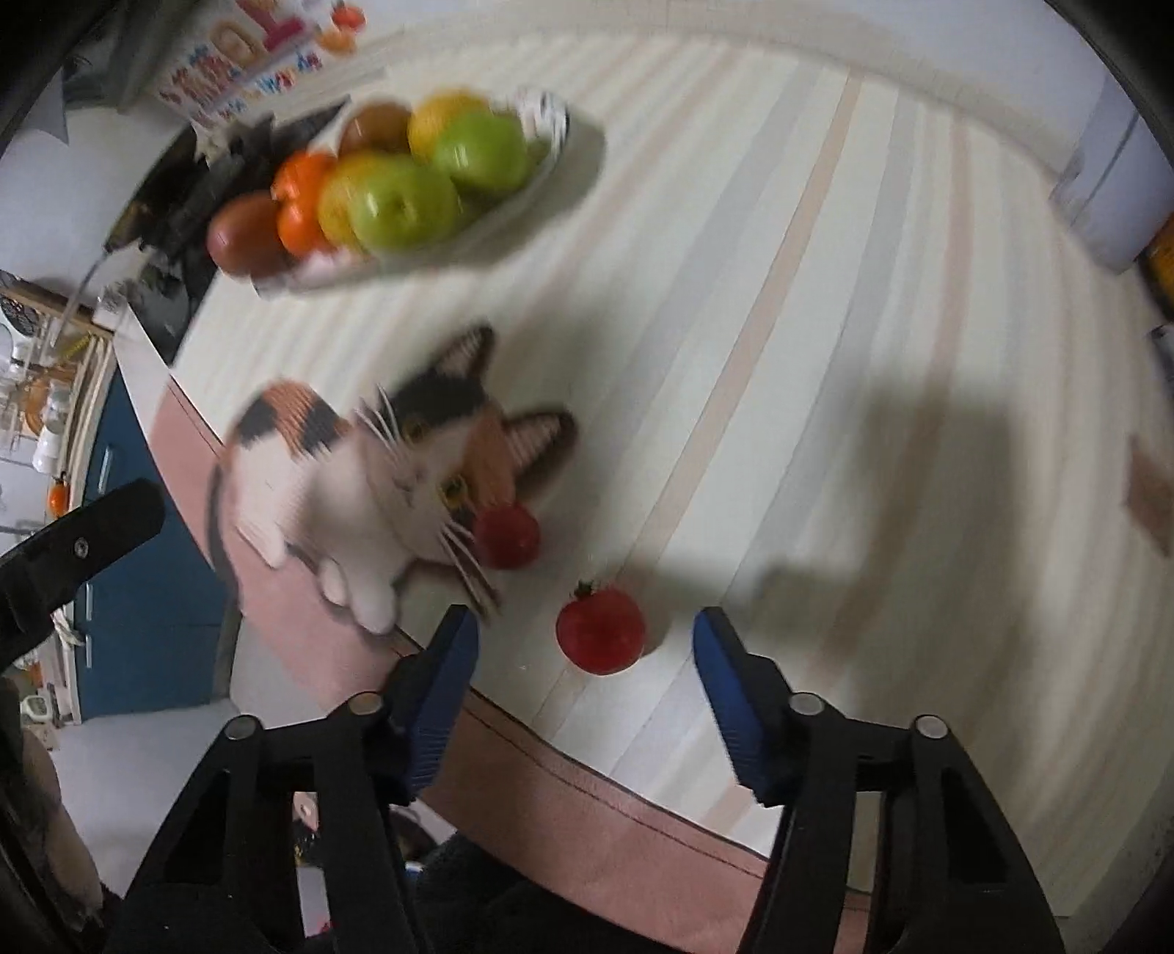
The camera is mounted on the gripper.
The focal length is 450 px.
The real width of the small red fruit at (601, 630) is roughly three centimetres.
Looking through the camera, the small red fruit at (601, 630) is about fifteen centimetres away.
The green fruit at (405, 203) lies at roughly seventeen centimetres from the camera.
